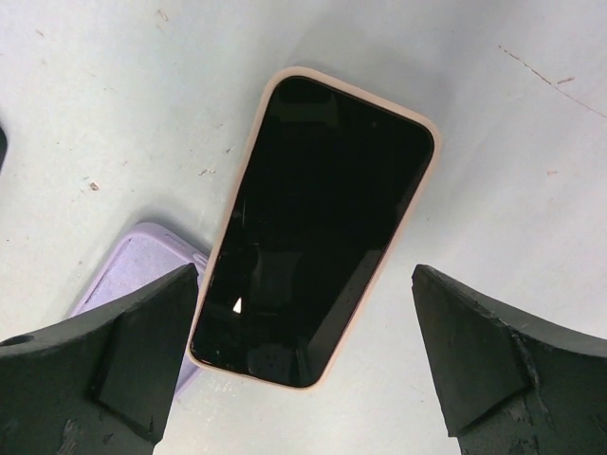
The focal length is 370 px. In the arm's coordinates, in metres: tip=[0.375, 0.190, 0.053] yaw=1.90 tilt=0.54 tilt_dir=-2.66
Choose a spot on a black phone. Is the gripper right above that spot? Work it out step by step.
Black phone: pixel (340, 158)
Spot straight below the gripper: (309, 251)
Offset right in the image ≈ 0.012 m
Offset up in the image ≈ 0.042 m
Image right, in the arm's axes = (cos(yaw), sin(yaw)) = (cos(1.90), sin(1.90)) = (-0.323, 0.946)
Image up, in the arm's axes = (-sin(yaw), cos(yaw)) = (-0.946, -0.323)
Move = offset right · image right + offset up · image up = 0.012 · (-0.323, 0.946) + 0.042 · (-0.946, -0.323) = (-0.044, -0.002) m
Goal = tip + move = (0.375, 0.190) + (-0.044, -0.002) = (0.331, 0.188) m
Distance to move = √((-0.044)² + (-0.002)²) = 0.044 m
Lined up (within 0.02 m)? 0.044 ≥ 0.02, so no
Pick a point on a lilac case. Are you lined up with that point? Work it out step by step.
Lilac case: pixel (150, 251)
Spot straight below the gripper: (309, 251)
Offset right in the image ≈ -0.083 m
Offset up in the image ≈ -0.008 m
Image right, in the arm's axes = (cos(yaw), sin(yaw)) = (cos(1.90), sin(1.90)) = (-0.323, 0.946)
Image up, in the arm's axes = (-sin(yaw), cos(yaw)) = (-0.946, -0.323)
Move = offset right · image right + offset up · image up = -0.083 · (-0.323, 0.946) + (-0.008) · (-0.946, -0.323) = (0.034, -0.076) m
Goal = tip + move = (0.375, 0.190) + (0.034, -0.076) = (0.409, 0.114) m
Distance to move = √(0.034² + (-0.076)²) = 0.083 m
Lined up (within 0.02 m)? 0.083 ≥ 0.02, so no
